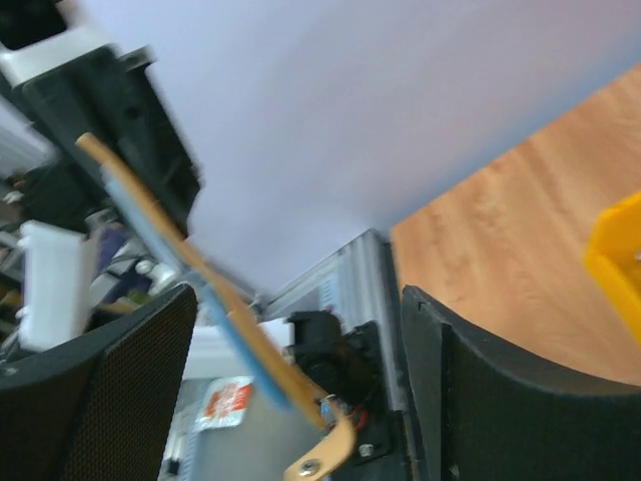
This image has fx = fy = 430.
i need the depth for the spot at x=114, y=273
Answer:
Roughly 0.810 metres
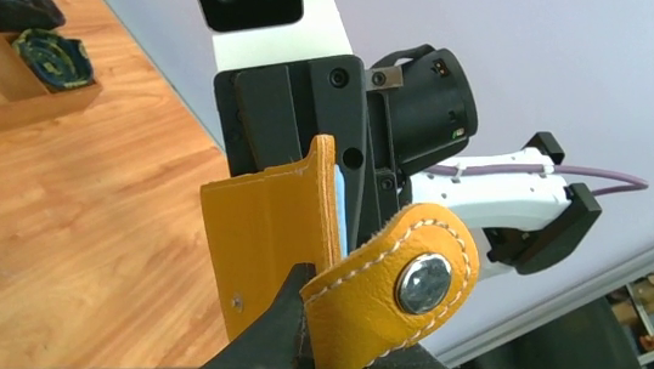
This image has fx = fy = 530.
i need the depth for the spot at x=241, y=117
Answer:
Roughly 0.212 metres
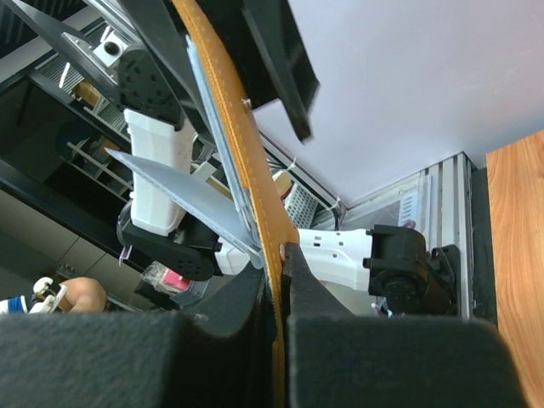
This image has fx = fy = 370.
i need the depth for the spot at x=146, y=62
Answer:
Roughly 0.296 metres
